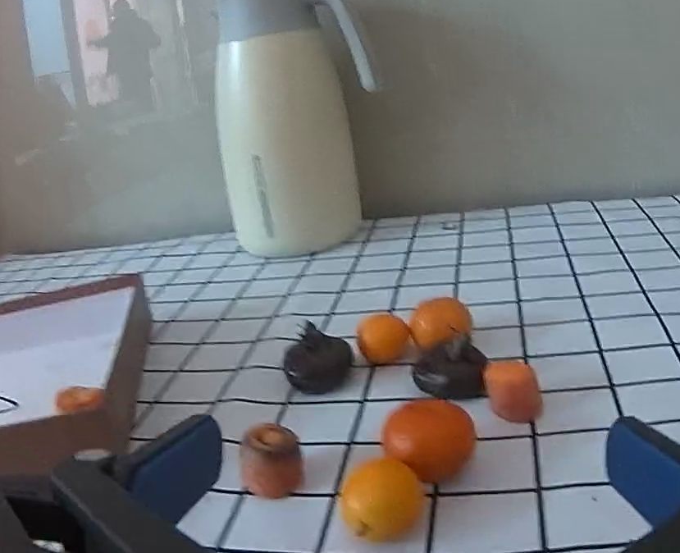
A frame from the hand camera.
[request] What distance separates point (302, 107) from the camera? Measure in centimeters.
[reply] 56 cm
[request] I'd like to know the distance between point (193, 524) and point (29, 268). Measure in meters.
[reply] 0.58 m
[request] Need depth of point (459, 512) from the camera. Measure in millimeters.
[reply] 250 mm
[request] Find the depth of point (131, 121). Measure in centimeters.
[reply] 72 cm
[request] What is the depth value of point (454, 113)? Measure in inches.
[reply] 25 in
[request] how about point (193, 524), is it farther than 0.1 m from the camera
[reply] yes
